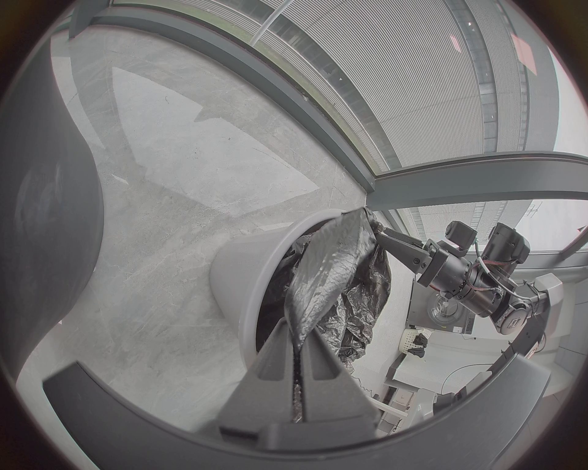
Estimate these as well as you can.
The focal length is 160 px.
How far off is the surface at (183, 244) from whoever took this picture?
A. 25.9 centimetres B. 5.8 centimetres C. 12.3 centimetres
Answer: A
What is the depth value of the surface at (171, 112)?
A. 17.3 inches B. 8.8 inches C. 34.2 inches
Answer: B
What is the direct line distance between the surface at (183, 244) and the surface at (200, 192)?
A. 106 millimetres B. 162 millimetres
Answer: A
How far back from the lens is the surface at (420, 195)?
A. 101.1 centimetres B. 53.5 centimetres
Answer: B
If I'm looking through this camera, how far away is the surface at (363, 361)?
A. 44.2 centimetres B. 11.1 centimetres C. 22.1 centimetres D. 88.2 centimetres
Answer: D
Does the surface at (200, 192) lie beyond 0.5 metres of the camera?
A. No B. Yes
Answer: A
